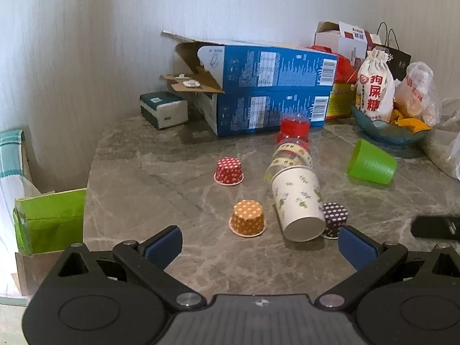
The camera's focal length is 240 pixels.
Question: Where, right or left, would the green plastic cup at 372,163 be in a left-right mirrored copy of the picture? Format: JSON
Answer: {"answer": "left"}

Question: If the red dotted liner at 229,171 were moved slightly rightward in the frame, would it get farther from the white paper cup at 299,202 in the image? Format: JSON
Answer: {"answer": "no"}

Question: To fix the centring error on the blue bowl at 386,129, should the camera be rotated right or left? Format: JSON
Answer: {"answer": "right"}

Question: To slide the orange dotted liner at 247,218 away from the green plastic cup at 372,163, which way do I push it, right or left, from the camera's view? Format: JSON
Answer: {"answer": "left"}

